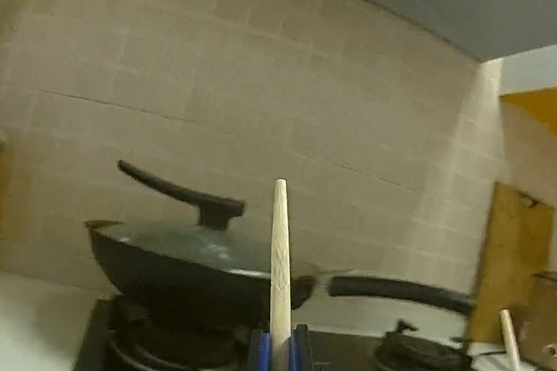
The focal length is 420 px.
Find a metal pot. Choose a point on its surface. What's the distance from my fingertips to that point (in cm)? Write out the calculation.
Where the fingertips would meet: at (280, 349), depth ~ 13.1 cm
Metal pot: at (193, 275), depth ~ 41.3 cm
Forward = object depth - fingertip depth = 41.3 - 13.1 = 28.2 cm
Right of the fingertips ~ -8.9 cm
Down from the fingertips ~ 0.0 cm
Distance = sqrt(forward**2 + right**2 + down**2) = sqrt(28.2**2 + (-8.9)**2 + 0.0**2) = 29.6 cm
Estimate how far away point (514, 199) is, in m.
1.07
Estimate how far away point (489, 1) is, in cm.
70.3
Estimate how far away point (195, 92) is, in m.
0.77
